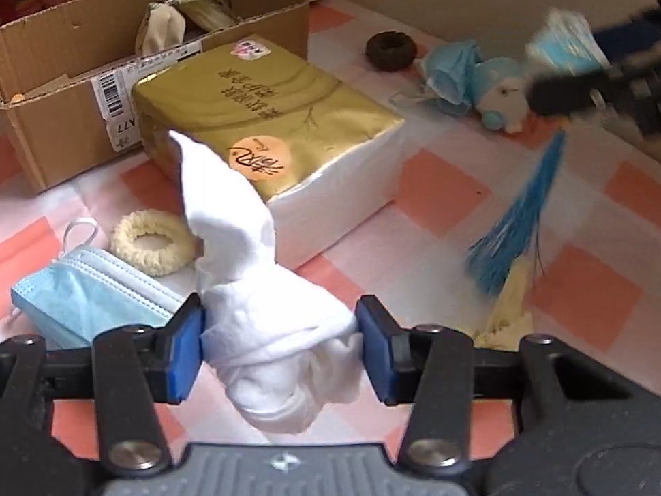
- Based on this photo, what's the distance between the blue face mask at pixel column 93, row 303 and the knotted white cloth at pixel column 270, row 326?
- Roughly 120 millimeters.
